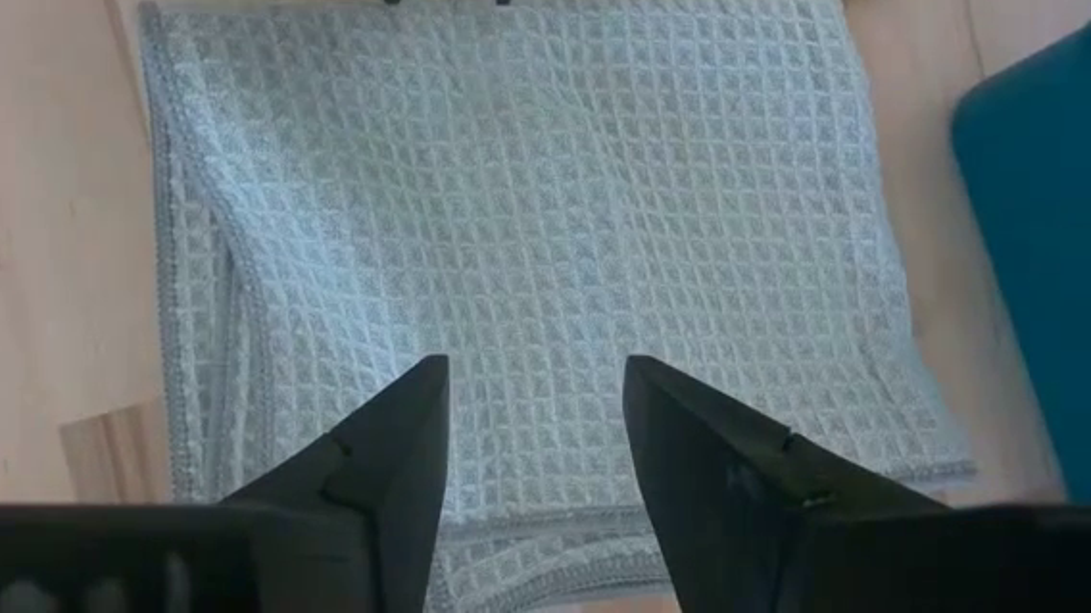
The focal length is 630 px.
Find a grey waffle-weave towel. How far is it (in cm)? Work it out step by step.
Location: (533, 210)
Edges: (162, 321), (901, 268)
Size in the image = √((901 − 162)² + (321 − 268)²) = 741 px
Physical size ≈ 23.3 cm
Depth = focal length × physical size ÷ size in the image = 630 × 23.3 ÷ 741 = 19.8 cm
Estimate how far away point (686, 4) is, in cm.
20.2
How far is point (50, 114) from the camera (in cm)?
17.8
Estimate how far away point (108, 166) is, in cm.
17.9
